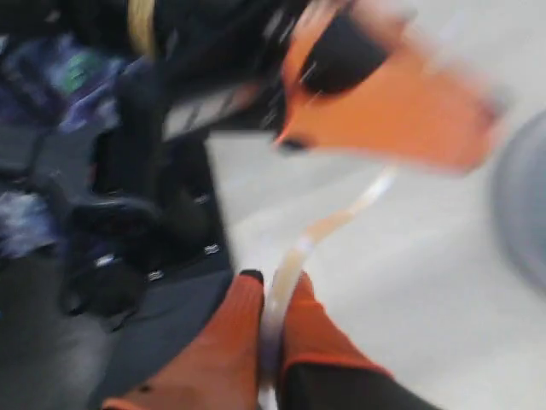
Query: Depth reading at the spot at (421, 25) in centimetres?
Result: Roughly 61.8 centimetres
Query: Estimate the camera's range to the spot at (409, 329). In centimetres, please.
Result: Roughly 39.7 centimetres
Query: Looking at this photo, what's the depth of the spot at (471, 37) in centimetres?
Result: Roughly 57.3 centimetres
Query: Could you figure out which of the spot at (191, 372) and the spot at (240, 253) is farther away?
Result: The spot at (240, 253)
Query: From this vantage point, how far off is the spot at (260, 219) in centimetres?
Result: Roughly 52.1 centimetres
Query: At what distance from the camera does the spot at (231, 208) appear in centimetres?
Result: Roughly 54.6 centimetres
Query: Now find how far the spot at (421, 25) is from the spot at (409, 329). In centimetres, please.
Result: Roughly 43.9 centimetres
